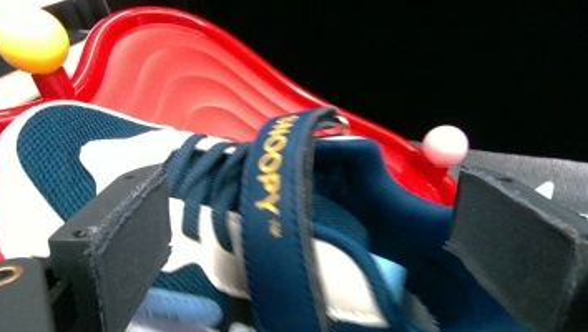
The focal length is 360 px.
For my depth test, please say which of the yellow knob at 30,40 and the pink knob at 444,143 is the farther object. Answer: The pink knob
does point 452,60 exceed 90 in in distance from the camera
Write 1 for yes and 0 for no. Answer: 0
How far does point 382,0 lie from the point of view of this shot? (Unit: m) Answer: 1.255 m
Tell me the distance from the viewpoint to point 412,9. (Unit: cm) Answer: 125.0 cm
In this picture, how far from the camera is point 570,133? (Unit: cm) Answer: 141.3 cm
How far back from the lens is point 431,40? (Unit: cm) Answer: 130.2 cm
